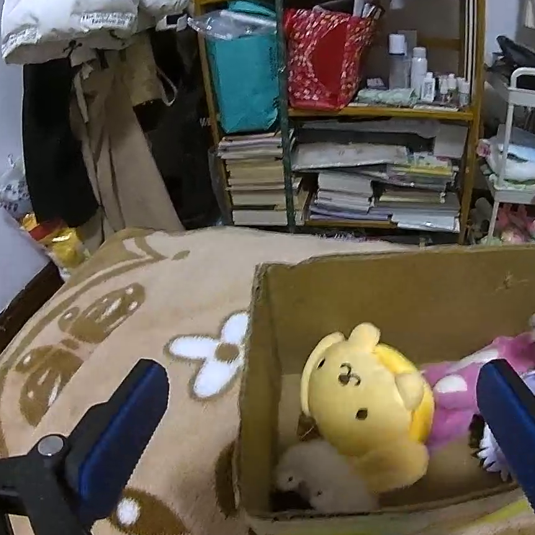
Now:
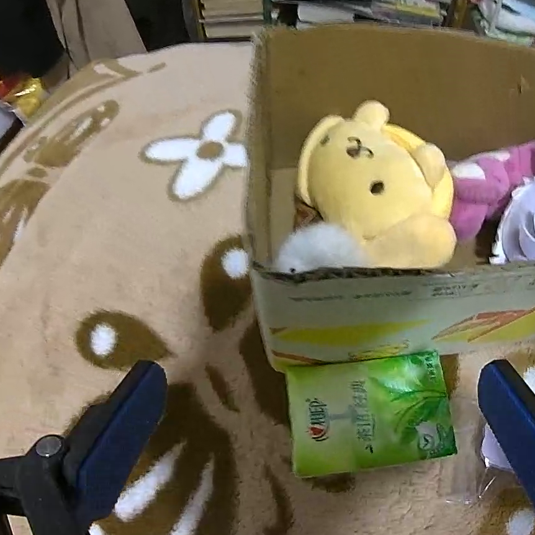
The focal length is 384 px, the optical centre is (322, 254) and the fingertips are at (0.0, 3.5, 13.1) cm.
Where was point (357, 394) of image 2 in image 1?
out of view
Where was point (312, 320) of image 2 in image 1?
[302, 531]
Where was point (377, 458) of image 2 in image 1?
out of view
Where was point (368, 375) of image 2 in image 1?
out of view
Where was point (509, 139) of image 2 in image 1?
[499, 329]
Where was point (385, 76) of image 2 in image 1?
[378, 293]
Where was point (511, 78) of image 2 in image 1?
[497, 277]
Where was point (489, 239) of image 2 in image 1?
[479, 432]
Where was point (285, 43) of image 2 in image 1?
[282, 277]
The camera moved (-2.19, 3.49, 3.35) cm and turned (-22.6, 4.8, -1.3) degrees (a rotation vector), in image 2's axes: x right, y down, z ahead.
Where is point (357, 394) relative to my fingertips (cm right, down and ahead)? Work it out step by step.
In image 1: out of view, so can't triangulate
Depth by eye: about 16.5 cm
Right of the camera: about 1.6 cm
Down from the camera: about 6.3 cm
From the fingertips = (right, down, depth) - fingertips = (1.6, 6.3, 16.5) - (0.0, 3.5, 13.1) = (1.6, 2.8, 3.4) cm
Would the fingertips close on that exact spot? no
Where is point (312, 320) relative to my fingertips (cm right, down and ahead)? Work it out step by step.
In image 1: (302, 531)
Lens distortion: too large to triangulate
Depth by eye: about 12.4 cm
Right of the camera = (x - centre x) * depth / focal length = (312 - 322) * 12.4 / 384 = -0.3 cm
Down from the camera = (y - centre y) * depth / focal length = (320 - 254) * 12.4 / 384 = 2.1 cm
From the fingertips = (right, down, depth) - fingertips = (-0.3, 2.1, 12.4) - (0.0, 3.5, 13.1) = (-0.3, -1.4, -0.7) cm
Would the fingertips close on that exact spot? maybe
